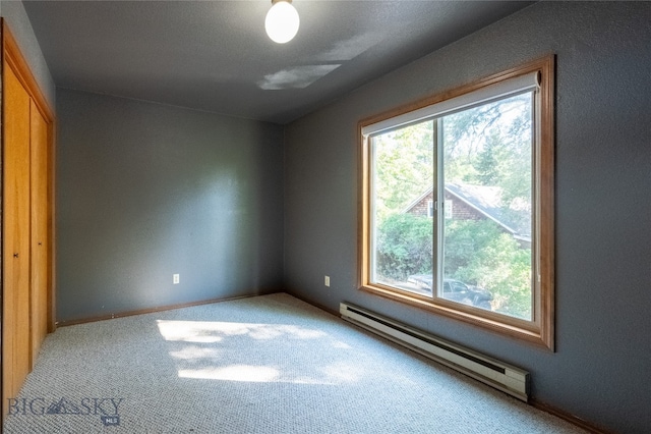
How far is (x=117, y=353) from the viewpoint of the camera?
8.77 ft

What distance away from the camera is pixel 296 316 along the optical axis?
12.0 feet

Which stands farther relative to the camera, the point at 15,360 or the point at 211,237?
the point at 211,237

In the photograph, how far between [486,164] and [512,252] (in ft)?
2.03

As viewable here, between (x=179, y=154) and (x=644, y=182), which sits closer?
(x=644, y=182)

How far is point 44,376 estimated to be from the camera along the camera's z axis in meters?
2.28

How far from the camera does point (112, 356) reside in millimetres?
2617

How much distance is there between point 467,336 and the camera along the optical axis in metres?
2.40

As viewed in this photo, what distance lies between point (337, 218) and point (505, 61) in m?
2.14

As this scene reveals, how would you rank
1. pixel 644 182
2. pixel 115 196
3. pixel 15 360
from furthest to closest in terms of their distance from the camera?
1. pixel 115 196
2. pixel 15 360
3. pixel 644 182

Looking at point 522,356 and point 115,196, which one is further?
point 115,196

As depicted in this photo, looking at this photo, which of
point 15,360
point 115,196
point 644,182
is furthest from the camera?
point 115,196

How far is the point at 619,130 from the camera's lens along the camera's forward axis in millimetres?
1693

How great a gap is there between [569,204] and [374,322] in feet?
6.01

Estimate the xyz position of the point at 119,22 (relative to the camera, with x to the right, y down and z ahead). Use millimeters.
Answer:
(-1315, -1237, 2156)

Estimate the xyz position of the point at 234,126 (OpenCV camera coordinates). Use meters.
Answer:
(-1.16, -1.15, 4.32)

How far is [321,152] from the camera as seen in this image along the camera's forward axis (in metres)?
3.97

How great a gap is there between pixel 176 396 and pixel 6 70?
6.86 ft

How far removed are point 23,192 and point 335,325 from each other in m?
2.71

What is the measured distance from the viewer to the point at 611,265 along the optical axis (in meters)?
1.72

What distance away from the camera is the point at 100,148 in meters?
3.48

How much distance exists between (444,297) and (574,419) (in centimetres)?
102

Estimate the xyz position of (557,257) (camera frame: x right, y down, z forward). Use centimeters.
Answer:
(132, 23, 192)
